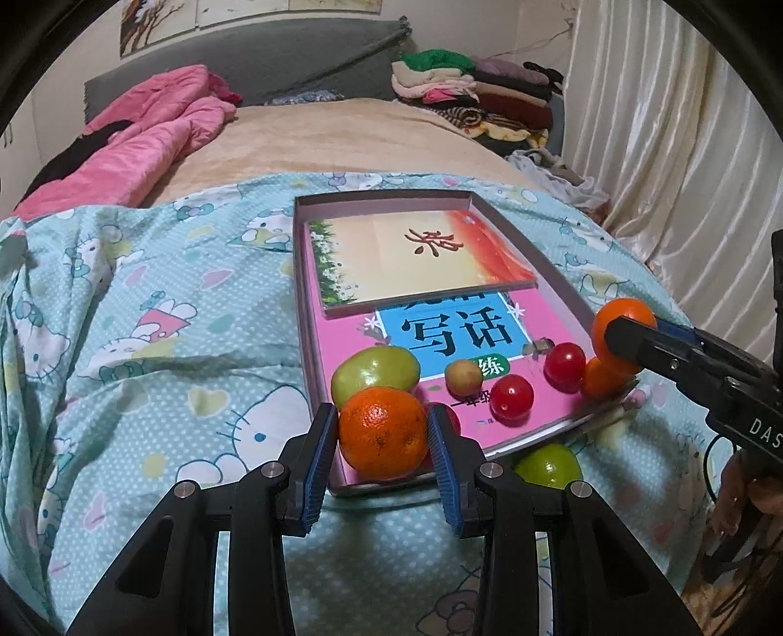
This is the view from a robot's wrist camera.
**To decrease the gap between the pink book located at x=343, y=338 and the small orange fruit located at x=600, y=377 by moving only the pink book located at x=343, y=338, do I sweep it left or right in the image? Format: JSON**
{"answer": "right"}

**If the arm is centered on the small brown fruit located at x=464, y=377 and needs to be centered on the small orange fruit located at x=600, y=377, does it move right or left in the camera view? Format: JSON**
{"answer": "right"}

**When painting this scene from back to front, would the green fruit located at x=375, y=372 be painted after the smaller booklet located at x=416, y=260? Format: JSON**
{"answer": "yes"}

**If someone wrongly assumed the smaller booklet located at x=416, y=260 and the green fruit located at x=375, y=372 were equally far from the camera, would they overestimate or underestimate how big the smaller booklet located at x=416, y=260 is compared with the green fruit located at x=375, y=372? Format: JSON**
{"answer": "underestimate"}

